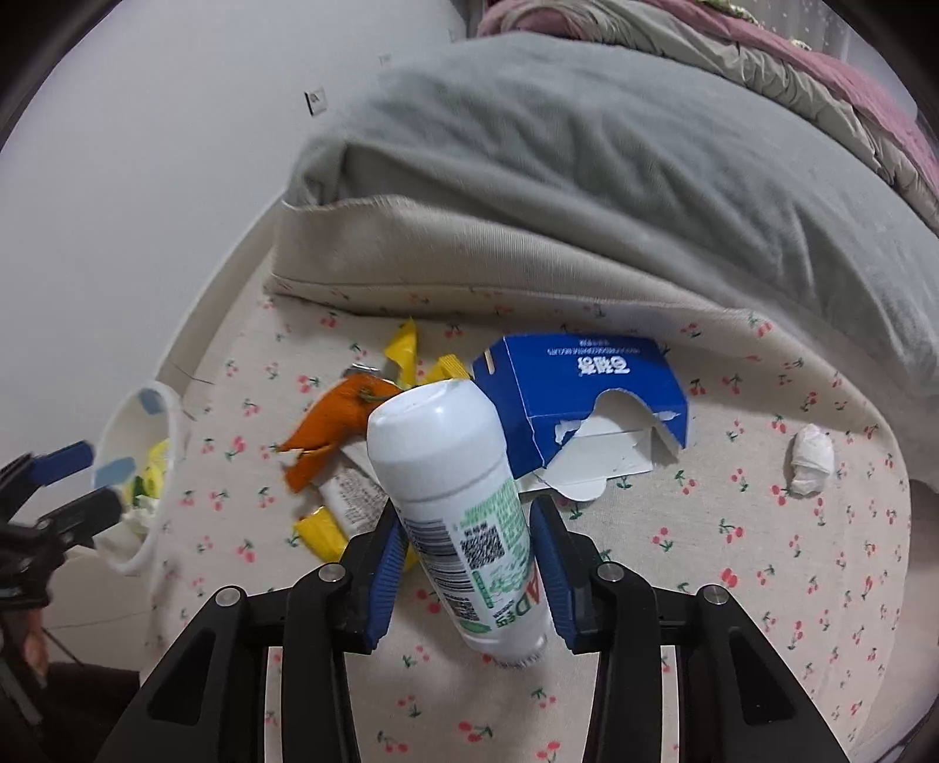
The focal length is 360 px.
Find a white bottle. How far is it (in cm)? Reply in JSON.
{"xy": [438, 459], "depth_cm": 8.2}
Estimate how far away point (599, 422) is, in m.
0.172
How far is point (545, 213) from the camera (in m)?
0.150
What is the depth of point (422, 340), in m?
0.213
